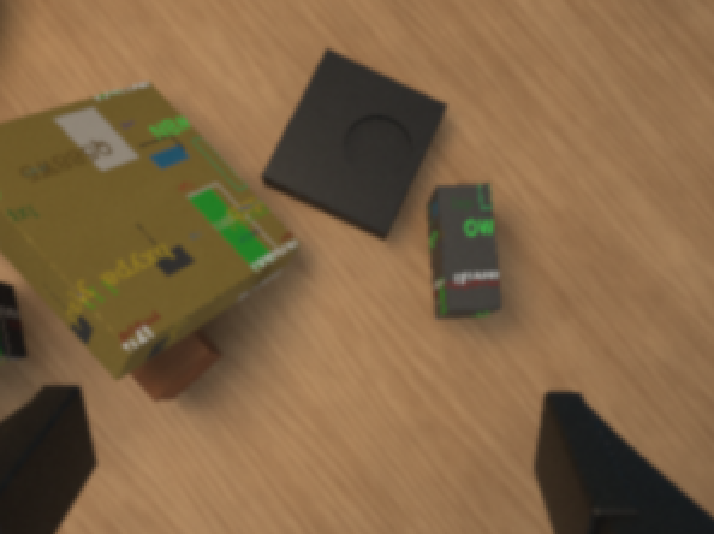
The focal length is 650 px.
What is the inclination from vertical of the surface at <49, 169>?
about 53°
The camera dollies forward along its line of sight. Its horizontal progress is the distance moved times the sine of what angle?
about 10°
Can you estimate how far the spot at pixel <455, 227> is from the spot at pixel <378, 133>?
about 7.1 centimeters
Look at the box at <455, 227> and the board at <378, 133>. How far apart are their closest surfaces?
about 1.2 centimeters
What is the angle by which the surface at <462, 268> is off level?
about 0°
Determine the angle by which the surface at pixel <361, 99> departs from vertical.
about 90°
